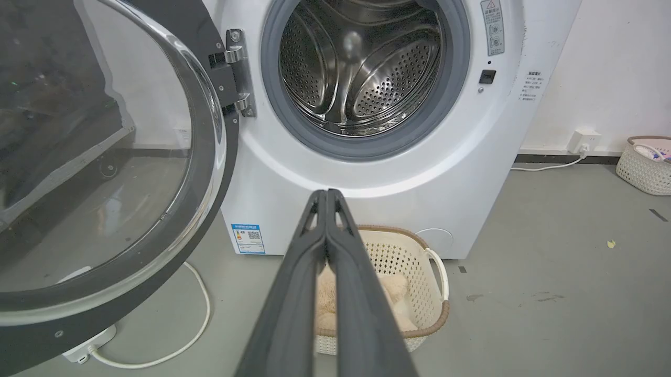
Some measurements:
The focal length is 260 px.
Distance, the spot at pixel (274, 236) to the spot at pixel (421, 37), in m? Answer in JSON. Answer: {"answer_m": 0.675}
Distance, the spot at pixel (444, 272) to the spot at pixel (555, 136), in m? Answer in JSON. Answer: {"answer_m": 0.981}
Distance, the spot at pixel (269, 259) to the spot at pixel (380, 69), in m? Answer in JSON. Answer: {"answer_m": 0.638}
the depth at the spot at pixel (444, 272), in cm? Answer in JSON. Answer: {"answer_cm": 46.5}
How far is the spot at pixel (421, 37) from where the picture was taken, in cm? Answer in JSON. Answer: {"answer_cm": 71.5}
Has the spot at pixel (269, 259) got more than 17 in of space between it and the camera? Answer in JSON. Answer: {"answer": true}
